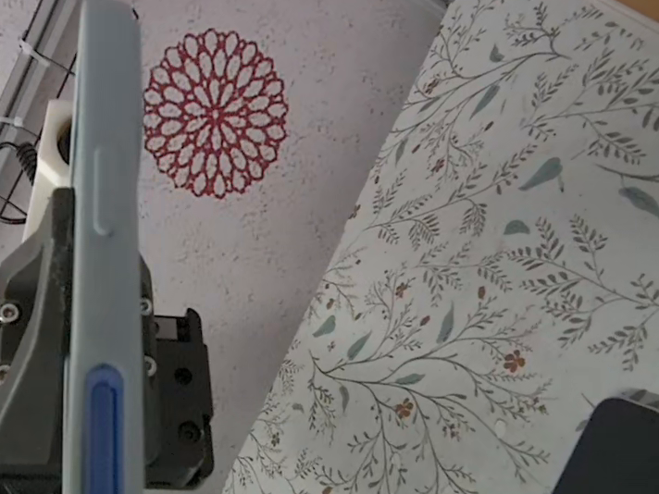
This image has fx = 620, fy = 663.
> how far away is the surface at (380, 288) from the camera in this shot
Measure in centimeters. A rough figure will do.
61
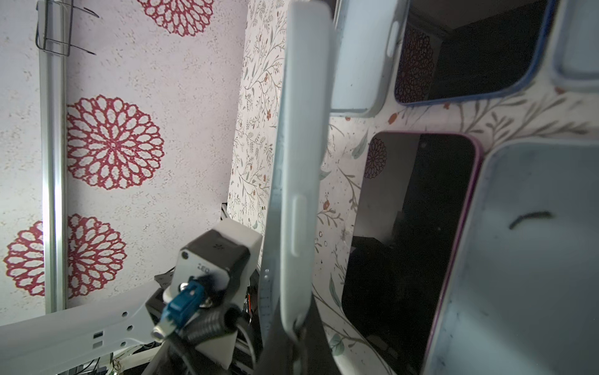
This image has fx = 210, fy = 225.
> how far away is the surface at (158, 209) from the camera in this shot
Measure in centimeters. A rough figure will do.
59
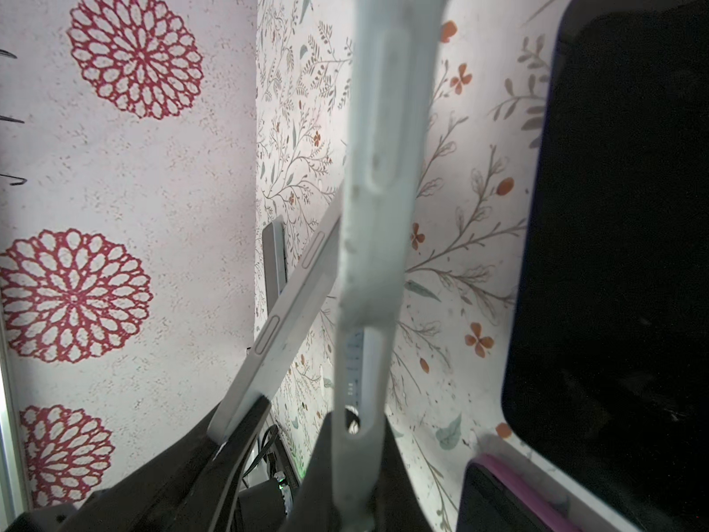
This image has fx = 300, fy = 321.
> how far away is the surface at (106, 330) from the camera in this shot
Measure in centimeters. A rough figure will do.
52
